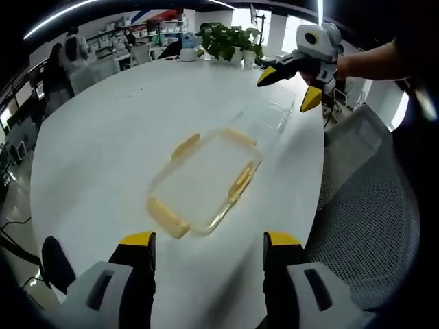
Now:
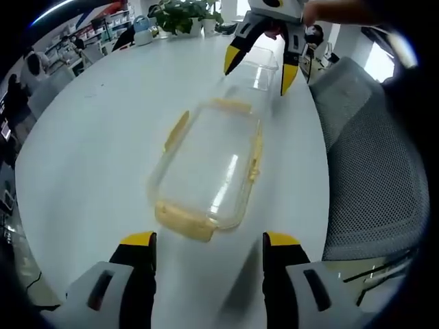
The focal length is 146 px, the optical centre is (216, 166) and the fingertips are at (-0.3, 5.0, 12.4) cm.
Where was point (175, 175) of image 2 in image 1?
[173, 181]
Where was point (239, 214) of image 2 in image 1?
[212, 225]
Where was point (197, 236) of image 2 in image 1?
[172, 231]
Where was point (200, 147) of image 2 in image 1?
[200, 165]
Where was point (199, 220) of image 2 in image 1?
[179, 219]
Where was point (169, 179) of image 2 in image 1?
[167, 183]
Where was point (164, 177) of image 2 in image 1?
[163, 181]
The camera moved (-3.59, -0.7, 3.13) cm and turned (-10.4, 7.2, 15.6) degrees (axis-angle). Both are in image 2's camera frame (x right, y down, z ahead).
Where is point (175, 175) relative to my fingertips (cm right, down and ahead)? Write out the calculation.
Same point in image 1: (173, 181)
Lens distortion: small
Corrected for the turn = (173, 181) rotated by (10.4, -7.2, -15.6) degrees = (155, 169)
Disparity in x = 155 - 175 = -20 px
Pixels from centre = 155 - 216 = -61 px
Depth = (focal length * move right - pixels from centre * move ahead) / disparity = (146 * (-3.59) - (-61) * 3.13) / (-20) = (-524.14 - (-190.93)) / (-20) = -333.21 / (-20) = 16.7 cm
Right of the camera = (x - centre x) * depth / focal length = (175 - 216) * 16.7 / 146 = -4.7 cm
Down from the camera = (y - centre y) * depth / focal length = (175 - 166) * 16.7 / 146 = 1.0 cm
Offset = (right, down, depth) - fingertips = (-4.7, 1.0, 16.7) - (-0.3, 5.0, 12.4) = (-4.4, -4.0, 4.3) cm
Between the fingers? no
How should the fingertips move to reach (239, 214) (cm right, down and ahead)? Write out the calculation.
Same point in image 1: (212, 225)
Lens distortion: small
Corrected for the turn = (212, 225) rotated by (10.4, -7.2, -15.6) degrees = (206, 198)
Disparity in x = 206 - 239 = -33 px
Pixels from centre = 206 - 216 = -10 px
Depth = (focal length * move right - pixels from centre * move ahead) / disparity = (146 * (-3.59) - (-10) * 3.13) / (-33) = (-524.14 - (-31.3)) / (-33) = -492.84 / (-33) = 14.9 cm
Right of the camera ~ 2.5 cm
Down from the camera ~ 5.3 cm
Offset = (right, down, depth) - fingertips = (2.5, 5.3, 14.9) - (-0.3, 5.0, 12.4) = (2.8, 0.3, 2.5) cm
Between the fingers? no
